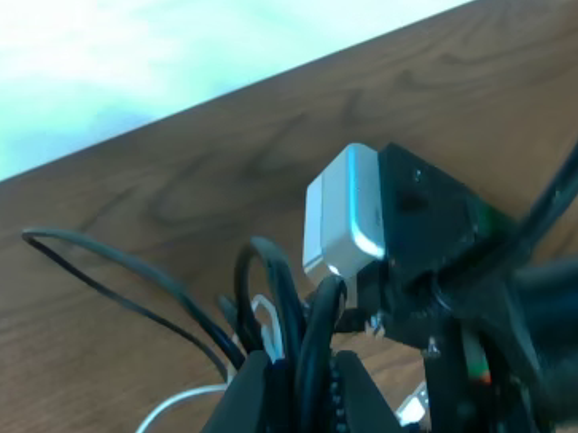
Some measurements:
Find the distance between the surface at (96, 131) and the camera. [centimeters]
The surface at (96, 131) sits about 52.2 cm away.
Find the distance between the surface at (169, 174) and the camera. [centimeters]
The surface at (169, 174) sits about 52.6 cm away.
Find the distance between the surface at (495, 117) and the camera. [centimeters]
The surface at (495, 117) sits about 60.1 cm away.
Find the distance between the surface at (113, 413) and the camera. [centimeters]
The surface at (113, 413) sits about 41.6 cm away.
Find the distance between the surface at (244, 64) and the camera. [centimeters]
The surface at (244, 64) sits about 56.1 cm away.
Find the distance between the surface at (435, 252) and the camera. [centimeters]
The surface at (435, 252) sits about 13.4 cm away.
